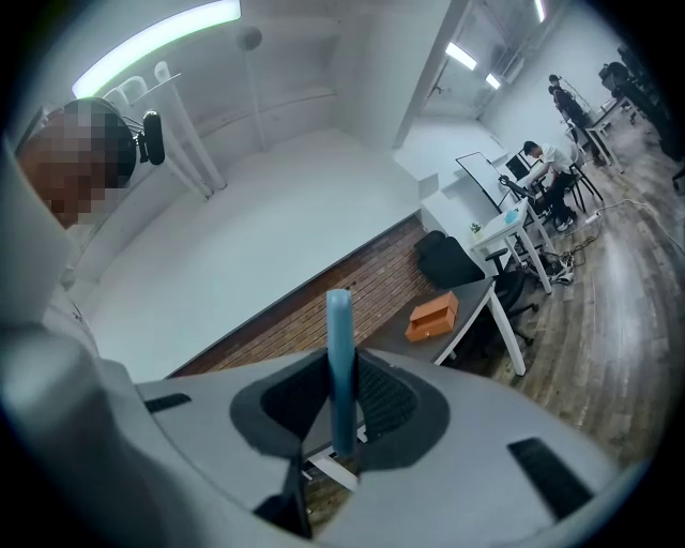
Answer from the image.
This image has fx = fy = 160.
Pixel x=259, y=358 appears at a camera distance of 1135 millimetres.
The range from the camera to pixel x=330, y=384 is 96 millimetres.
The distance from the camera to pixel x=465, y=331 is 593 millimetres.
